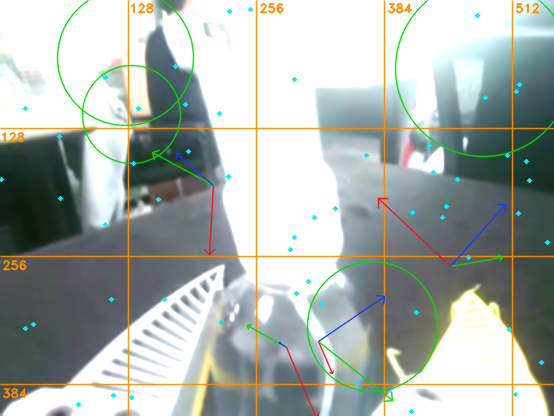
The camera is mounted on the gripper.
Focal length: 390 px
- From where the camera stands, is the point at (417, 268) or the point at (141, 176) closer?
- Comparing how far the point at (417, 268) and the point at (141, 176) are from the camera, the nearer is the point at (417, 268).
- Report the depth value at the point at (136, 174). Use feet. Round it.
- The camera is separated from the point at (136, 174) by 6 feet.
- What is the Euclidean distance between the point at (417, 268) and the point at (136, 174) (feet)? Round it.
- Measured in 3D, the distance from the point at (417, 268) to the point at (136, 174) is 5 feet.
